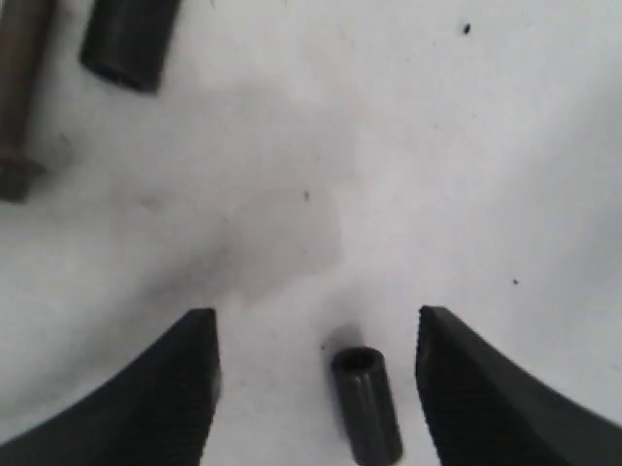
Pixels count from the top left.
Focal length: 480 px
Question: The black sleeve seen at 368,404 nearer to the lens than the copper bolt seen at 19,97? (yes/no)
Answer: No.

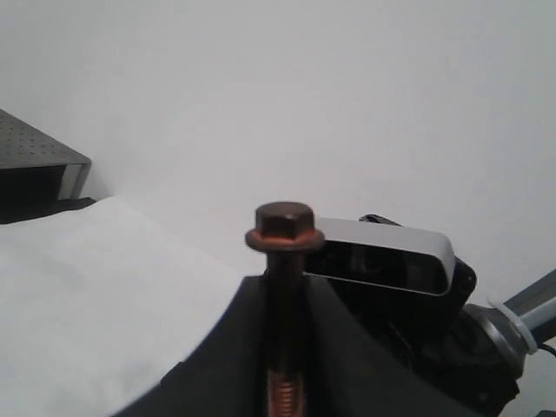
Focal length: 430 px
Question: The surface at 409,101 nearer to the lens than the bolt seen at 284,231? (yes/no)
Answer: No.

